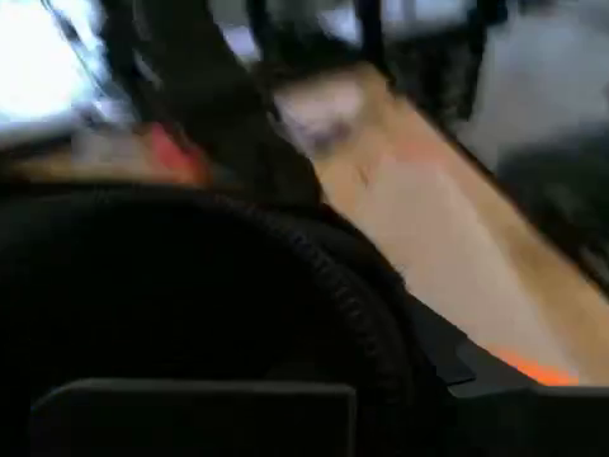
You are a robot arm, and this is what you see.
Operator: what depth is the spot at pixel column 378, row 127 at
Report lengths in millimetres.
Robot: 617 mm
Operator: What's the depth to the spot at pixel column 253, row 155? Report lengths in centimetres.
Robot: 32.1 cm
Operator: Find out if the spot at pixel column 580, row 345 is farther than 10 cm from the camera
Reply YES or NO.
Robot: YES
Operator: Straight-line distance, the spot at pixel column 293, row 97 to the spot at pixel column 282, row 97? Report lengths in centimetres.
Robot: 2.1 cm
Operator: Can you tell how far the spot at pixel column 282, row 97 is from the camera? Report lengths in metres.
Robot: 0.719 m
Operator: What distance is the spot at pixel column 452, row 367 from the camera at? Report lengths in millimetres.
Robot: 61 mm
